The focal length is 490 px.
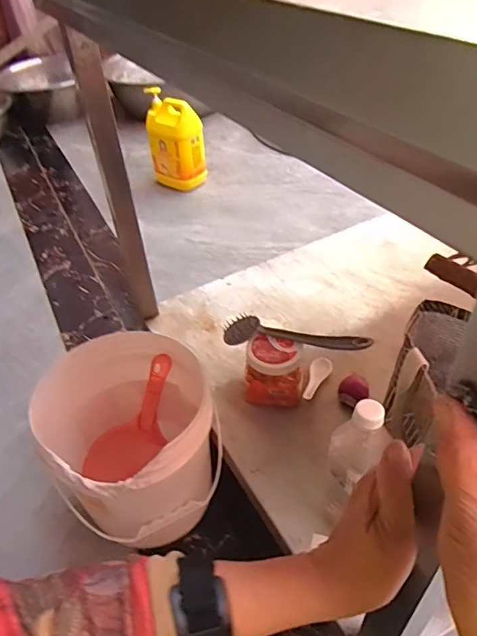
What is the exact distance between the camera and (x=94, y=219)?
182.6 centimetres

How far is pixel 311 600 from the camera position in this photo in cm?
30.7

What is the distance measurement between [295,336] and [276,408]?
0.421ft

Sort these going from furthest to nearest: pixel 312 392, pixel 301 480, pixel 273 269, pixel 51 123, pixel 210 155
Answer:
pixel 51 123, pixel 210 155, pixel 273 269, pixel 312 392, pixel 301 480

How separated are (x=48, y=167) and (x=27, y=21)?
0.881 meters

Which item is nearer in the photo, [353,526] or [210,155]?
[353,526]

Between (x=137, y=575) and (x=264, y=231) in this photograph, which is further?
(x=264, y=231)

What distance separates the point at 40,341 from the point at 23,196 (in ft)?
2.660

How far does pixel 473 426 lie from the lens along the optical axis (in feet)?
0.740

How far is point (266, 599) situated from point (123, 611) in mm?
91

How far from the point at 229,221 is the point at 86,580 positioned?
1477 mm

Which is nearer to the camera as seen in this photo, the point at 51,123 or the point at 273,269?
the point at 273,269

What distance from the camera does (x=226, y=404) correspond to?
0.805 metres

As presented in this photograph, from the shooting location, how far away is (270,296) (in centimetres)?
101.8

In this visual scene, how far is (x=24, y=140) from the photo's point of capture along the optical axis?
2.094 m

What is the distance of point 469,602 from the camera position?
0.726 feet

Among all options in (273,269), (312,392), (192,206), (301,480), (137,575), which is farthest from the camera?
(192,206)

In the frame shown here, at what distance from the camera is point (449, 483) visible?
0.752 ft

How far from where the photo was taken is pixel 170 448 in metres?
0.623

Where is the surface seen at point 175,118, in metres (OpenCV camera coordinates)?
(-0.216, -0.669, 1.676)

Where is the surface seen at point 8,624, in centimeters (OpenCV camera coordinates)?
(-13.4, 17.8, 26.6)

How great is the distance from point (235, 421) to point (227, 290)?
1.174 ft

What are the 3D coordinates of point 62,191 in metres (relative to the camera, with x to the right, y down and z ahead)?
(-0.685, -0.489, 1.886)
